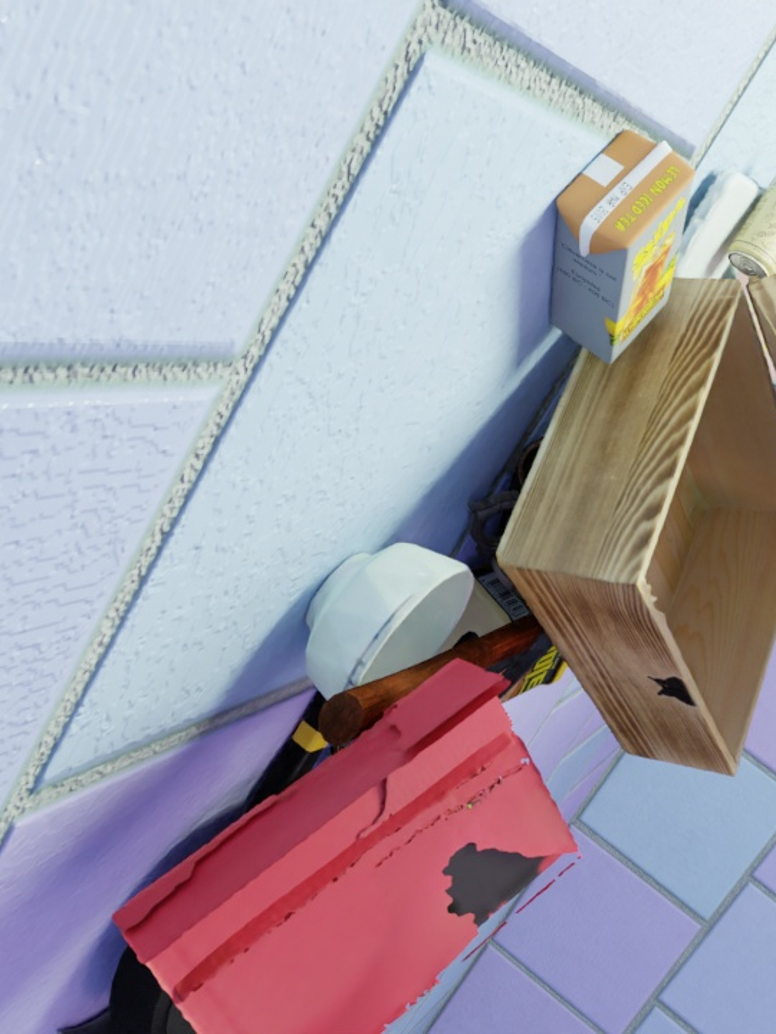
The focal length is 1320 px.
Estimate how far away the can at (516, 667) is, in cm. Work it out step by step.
Opposite edges: (476, 572), (559, 680)
Physical span ~ 10.9 cm
Span in pixels = sqrt((559 - 476)**2 + (680 - 572)**2) = 136 px
Distance from the camera = focal length * physical span / span in pixels = 1320 * 10.9 / 136 = 105.8 cm
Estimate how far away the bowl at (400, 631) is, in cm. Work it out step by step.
Opposite edges: (305, 647), (474, 578)
Physical span ~ 10.8 cm
Span in pixels = sqrt((474 - 305)**2 + (647 - 578)**2) = 183 px
Distance from the camera = focal length * physical span / span in pixels = 1320 * 10.8 / 183 = 77.9 cm
